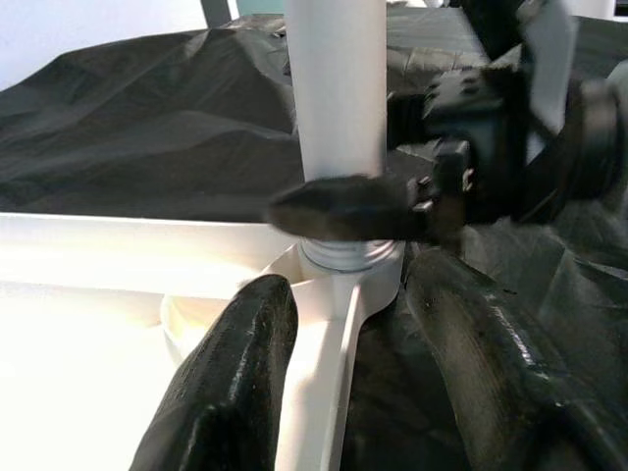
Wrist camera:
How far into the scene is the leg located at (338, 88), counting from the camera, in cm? 14.9
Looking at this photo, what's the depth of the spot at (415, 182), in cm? 16.0
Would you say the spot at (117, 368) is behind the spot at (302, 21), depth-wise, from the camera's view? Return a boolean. true
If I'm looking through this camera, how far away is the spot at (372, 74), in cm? 14.9
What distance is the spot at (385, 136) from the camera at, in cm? 16.8
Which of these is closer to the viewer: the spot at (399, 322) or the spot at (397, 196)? spot at (397, 196)
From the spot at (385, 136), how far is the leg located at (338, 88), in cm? 3.1
